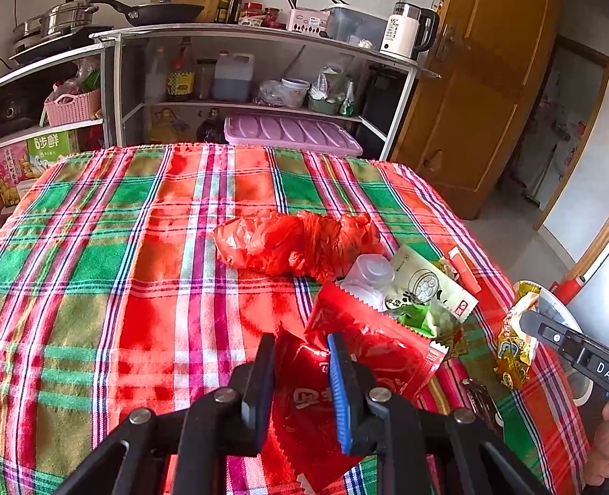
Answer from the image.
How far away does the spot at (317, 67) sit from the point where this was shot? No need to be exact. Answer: 1.13m
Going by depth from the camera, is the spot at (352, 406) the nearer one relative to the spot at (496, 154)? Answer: yes
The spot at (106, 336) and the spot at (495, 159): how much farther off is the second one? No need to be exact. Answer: 1.13m
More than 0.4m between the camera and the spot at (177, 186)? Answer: no
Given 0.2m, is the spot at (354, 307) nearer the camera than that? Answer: yes
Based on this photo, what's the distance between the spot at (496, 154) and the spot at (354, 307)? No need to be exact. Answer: 1.65m
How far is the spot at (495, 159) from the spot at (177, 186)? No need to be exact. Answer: 1.63m
